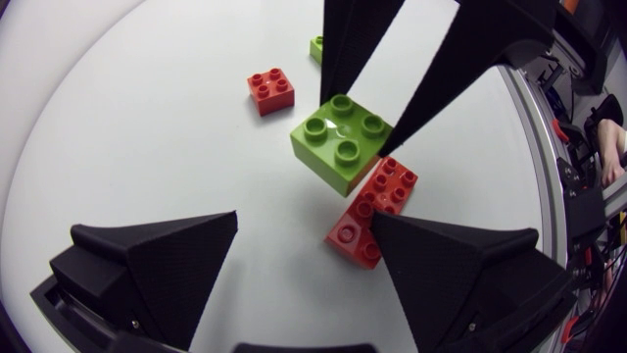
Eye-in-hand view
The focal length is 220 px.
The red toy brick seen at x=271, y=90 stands two centimetres high.
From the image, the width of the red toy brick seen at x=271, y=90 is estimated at three centimetres.
